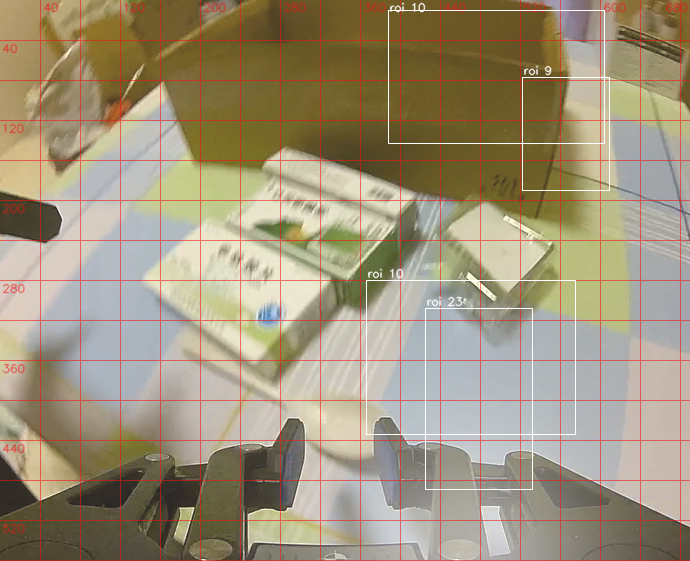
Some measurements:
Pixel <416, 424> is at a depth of 9.5 in.
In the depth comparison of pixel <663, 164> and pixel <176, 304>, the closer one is pixel <176, 304>.
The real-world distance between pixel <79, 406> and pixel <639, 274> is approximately 18.4 in.
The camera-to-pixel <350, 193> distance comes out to 12.4 in.
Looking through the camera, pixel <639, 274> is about 11.6 in away.
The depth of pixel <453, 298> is 11.7 in.
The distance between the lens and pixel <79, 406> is 10.4 in.
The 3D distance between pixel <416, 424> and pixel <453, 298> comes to 3.9 in.
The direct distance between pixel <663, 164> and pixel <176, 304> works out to 21.0 in.
